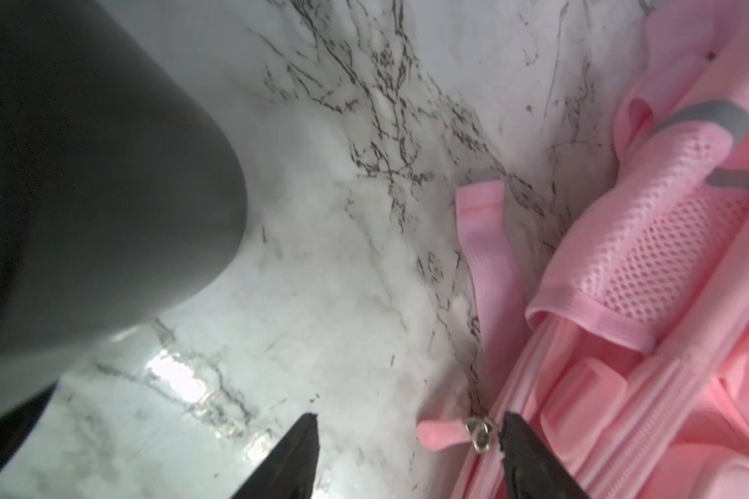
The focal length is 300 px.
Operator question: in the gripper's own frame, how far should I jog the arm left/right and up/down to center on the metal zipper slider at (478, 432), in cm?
right by 3.3 cm, down by 3.2 cm
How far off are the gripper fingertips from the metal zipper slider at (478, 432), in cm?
approx. 5.0 cm
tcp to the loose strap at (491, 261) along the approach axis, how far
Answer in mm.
approx. 70 mm
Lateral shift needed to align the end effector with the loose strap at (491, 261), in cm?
right by 4.5 cm
